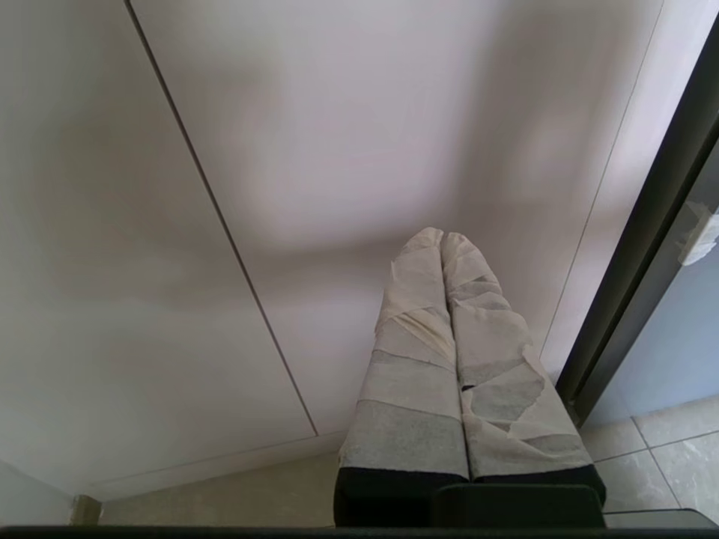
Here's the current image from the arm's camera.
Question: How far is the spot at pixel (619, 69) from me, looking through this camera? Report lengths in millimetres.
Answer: The camera is 486 mm from the spot at pixel (619, 69).

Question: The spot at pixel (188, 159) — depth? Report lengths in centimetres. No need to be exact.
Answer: The depth is 49 cm.

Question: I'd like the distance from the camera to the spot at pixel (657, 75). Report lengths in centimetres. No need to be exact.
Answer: The spot at pixel (657, 75) sits about 50 cm away.

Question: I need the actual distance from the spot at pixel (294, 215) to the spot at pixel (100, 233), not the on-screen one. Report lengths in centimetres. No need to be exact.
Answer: Around 20 cm.

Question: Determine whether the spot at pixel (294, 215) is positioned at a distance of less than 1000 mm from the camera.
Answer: yes

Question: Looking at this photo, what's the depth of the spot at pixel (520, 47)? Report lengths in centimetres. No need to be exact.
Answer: The depth is 45 cm.

